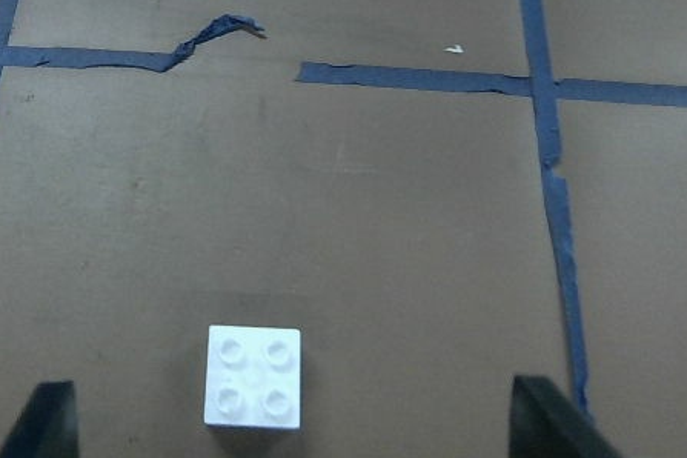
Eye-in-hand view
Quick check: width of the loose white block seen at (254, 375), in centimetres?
3.2cm

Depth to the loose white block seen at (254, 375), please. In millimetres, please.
238mm

